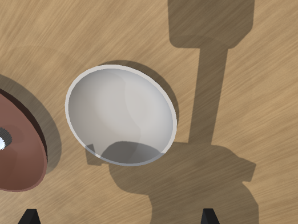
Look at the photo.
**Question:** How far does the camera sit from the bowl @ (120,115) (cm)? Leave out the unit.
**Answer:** 20.8

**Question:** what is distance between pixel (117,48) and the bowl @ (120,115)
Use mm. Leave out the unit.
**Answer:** 61

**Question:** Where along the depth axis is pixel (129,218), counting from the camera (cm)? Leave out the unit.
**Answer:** 28.5

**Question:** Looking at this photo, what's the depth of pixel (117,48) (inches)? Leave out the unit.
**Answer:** 7.2

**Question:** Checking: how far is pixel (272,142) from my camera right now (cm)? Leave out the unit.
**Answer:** 19.7

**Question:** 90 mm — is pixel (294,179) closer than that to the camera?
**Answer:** nope

